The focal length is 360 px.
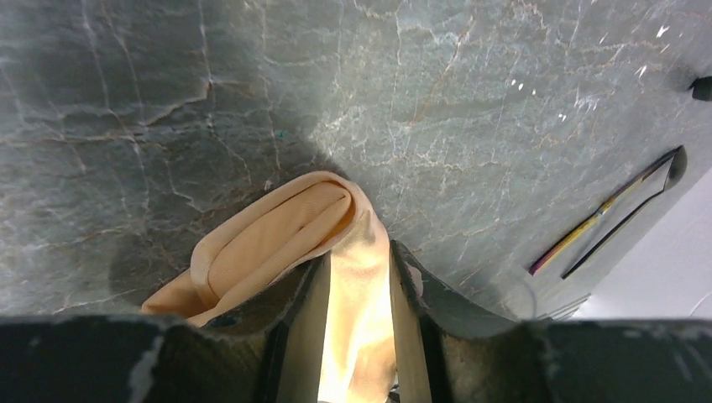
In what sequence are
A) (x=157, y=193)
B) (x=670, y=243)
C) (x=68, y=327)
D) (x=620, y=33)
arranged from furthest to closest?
1. (x=670, y=243)
2. (x=620, y=33)
3. (x=157, y=193)
4. (x=68, y=327)

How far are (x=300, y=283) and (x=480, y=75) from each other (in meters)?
0.108

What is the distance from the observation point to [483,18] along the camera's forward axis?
127mm

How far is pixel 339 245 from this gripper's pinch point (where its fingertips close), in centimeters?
1.5

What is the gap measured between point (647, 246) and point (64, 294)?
893 millimetres

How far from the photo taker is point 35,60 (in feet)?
0.231

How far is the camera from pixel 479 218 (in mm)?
227

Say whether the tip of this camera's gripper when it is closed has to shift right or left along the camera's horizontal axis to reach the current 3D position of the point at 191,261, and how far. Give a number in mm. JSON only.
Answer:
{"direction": "left", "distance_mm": 53}

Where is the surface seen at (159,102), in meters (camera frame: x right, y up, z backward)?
(-0.049, 0.024, -0.087)

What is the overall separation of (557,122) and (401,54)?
0.132 meters

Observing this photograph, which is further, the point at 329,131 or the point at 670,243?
the point at 670,243

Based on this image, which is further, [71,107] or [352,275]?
[352,275]

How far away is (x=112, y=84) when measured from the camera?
0.079m

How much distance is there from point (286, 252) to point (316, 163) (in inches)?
1.26

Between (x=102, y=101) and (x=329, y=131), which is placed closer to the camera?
(x=102, y=101)

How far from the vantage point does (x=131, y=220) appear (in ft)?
0.332

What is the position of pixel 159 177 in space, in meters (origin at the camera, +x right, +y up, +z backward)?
(-0.055, 0.007, -0.098)

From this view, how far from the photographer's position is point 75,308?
0.109 m

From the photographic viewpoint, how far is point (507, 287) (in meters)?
0.365

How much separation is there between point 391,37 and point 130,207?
0.297ft

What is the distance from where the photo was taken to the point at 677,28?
0.217m

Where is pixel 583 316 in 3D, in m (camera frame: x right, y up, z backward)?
(0.493, -0.251, -0.798)

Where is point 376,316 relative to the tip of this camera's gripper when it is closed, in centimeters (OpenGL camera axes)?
(0.9, -3.5, -2.0)

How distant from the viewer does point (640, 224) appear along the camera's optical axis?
583mm

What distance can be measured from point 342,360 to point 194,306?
0.238 ft

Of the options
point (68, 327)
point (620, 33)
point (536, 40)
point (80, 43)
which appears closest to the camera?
point (68, 327)

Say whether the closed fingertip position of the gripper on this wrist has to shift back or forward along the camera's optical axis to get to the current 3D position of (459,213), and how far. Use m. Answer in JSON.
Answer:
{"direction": "forward", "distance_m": 0.059}
